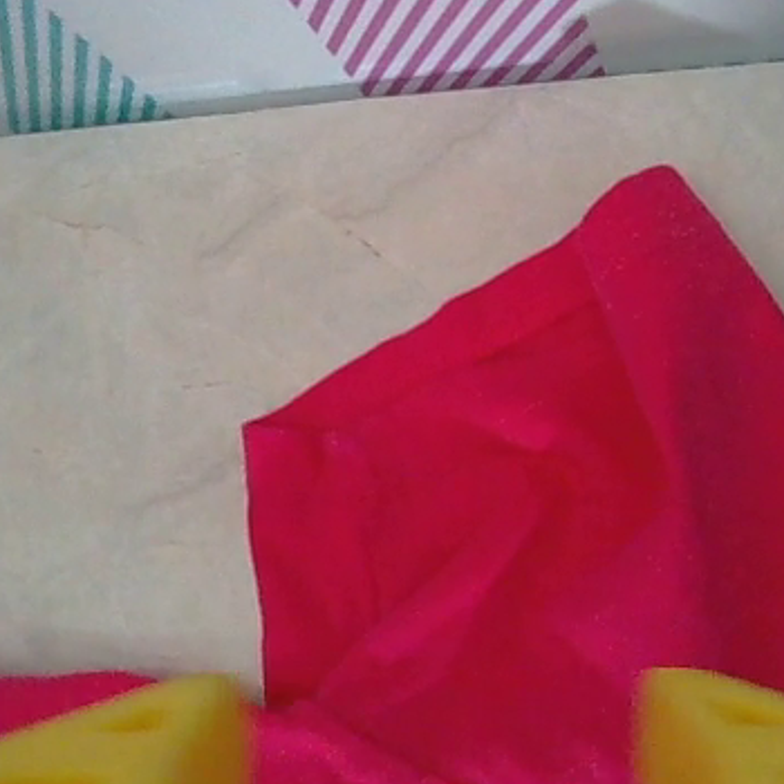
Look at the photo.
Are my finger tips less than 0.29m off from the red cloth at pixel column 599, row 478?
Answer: yes
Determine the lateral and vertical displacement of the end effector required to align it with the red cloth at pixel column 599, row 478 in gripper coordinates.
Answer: right 0.044m, down 0.053m
